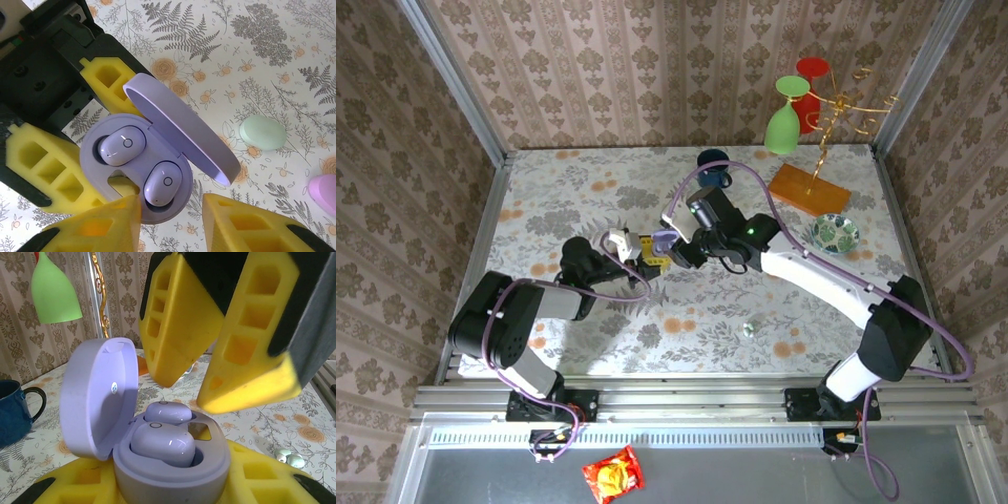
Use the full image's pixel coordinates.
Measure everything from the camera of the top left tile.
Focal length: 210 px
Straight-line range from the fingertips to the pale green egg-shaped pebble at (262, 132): 21.7cm.
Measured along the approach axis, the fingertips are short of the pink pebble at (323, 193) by 12.1cm.
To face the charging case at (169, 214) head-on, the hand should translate 0.1cm to the left and 0.8cm down.
